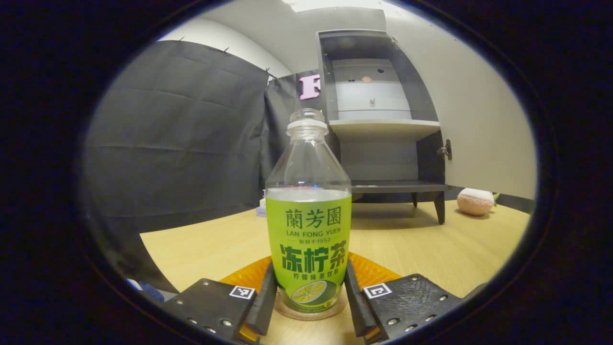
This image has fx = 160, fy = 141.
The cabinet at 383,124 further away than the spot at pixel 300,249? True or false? True.
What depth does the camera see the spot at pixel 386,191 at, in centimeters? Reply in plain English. Measured from the camera, the spot at pixel 386,191 is 37.6 cm away.
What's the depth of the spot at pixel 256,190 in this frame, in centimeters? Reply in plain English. Along the camera's viewing axis, the spot at pixel 256,190 is 107.8 cm out.
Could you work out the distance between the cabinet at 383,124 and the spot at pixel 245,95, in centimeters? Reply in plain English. Straight-line distance, the cabinet at 383,124 to the spot at pixel 245,95: 118.9 cm.
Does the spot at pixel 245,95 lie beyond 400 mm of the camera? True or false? True.
